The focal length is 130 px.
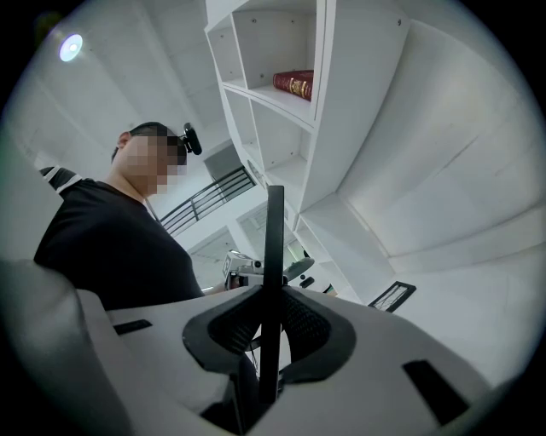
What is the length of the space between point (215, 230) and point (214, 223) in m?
0.141

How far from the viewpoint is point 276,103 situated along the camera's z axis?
0.824 ft

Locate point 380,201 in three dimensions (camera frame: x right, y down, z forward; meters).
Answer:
(0.403, -0.073, 0.413)

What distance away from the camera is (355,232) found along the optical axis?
1.766 ft

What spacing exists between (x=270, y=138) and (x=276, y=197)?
1.738 feet

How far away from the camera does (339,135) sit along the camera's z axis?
9.91 inches

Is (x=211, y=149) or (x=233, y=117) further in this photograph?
(x=211, y=149)

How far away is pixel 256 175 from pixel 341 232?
727mm

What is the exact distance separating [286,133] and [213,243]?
299.0cm

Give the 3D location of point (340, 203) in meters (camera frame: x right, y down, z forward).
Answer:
(0.324, -0.085, 0.593)

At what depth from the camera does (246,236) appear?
2.358 metres

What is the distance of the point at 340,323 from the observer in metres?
0.051

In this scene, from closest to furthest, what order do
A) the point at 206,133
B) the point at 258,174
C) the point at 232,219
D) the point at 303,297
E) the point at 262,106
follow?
the point at 303,297 < the point at 262,106 < the point at 258,174 < the point at 232,219 < the point at 206,133

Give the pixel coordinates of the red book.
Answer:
(294, 84)

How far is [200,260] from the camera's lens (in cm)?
316.0

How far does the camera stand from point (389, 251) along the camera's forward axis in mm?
458

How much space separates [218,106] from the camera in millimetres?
2591

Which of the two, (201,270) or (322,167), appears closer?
(322,167)
